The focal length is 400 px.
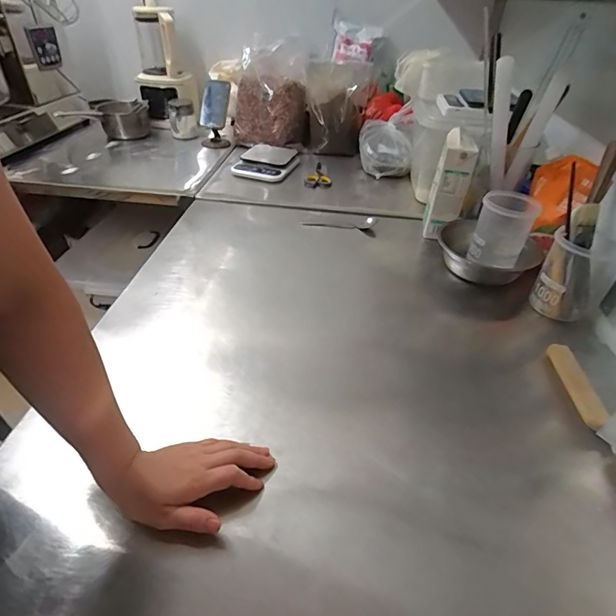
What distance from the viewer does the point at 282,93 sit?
1.19m

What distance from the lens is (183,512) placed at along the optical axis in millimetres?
379

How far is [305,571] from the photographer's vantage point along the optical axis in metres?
0.37

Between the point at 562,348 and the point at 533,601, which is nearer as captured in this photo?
the point at 533,601

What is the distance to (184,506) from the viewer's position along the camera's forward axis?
1.249ft

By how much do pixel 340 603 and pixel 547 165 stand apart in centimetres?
74.9

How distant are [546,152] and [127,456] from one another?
81.8cm

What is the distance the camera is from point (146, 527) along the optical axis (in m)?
0.39

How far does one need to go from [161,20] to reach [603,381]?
1477mm

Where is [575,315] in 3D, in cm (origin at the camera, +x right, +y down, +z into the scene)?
(44.7, 1.2, 66.2)

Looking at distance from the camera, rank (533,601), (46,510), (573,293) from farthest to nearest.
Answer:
(573,293)
(46,510)
(533,601)

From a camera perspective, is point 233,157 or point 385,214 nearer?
point 385,214

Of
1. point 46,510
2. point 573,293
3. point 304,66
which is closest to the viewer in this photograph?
point 46,510

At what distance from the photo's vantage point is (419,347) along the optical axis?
1073mm

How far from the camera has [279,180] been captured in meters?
1.09

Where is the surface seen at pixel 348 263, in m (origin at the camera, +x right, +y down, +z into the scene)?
(0.120, -0.131, 1.175)

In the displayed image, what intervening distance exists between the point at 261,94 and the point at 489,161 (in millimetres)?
751

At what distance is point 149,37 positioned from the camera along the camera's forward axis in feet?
4.21

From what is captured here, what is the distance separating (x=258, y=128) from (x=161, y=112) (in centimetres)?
37.9

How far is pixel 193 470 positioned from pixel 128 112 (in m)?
1.27

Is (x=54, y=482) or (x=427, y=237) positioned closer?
(x=54, y=482)

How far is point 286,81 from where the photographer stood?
119.9 centimetres

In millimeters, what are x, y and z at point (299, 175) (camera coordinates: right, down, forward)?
(-28, -439, 1312)
